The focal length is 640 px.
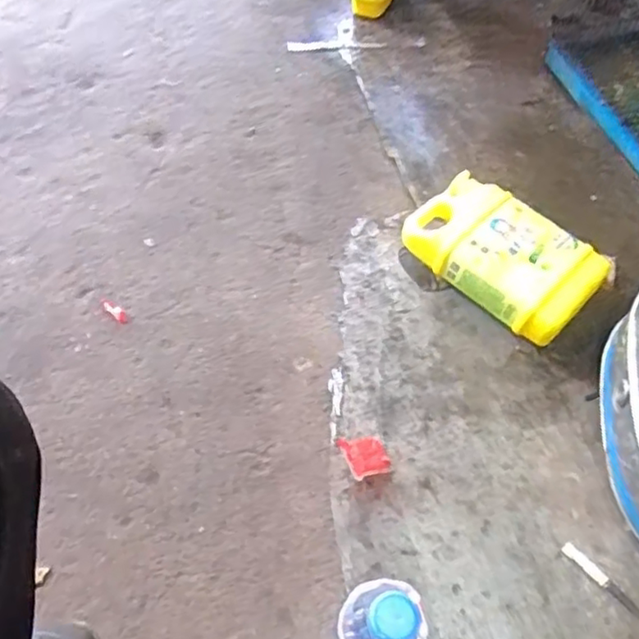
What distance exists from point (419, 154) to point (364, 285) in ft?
0.828

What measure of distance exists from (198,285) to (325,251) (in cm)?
16.9

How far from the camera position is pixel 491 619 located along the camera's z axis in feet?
2.024

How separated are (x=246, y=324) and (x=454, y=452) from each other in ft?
0.935

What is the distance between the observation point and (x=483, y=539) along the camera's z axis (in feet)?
2.146

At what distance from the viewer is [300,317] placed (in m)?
0.789

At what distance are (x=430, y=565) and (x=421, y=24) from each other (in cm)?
88.3

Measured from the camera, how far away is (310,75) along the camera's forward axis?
1036 mm

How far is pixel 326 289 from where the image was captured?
31.99 inches

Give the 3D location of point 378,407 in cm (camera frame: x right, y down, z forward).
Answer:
(6.6, 9.9, 72.2)

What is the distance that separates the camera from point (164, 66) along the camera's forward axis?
101.7 cm

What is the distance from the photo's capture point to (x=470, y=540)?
2.142ft

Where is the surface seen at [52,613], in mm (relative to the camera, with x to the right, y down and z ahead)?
(-251, 276, 600)

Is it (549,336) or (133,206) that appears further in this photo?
(133,206)

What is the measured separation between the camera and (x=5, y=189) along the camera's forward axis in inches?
35.12

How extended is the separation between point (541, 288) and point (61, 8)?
943 millimetres

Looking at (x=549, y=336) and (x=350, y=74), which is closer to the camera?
(x=549, y=336)

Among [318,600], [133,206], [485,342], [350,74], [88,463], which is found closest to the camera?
[318,600]

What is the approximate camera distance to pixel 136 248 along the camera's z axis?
2.716 ft

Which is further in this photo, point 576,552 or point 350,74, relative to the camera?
point 350,74

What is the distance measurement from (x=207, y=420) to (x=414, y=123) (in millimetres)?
550

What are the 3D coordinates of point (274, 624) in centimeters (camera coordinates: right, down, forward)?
(-4.3, 28.9, 60.8)

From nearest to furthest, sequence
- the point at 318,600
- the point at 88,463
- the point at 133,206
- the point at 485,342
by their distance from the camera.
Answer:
the point at 318,600 → the point at 88,463 → the point at 485,342 → the point at 133,206
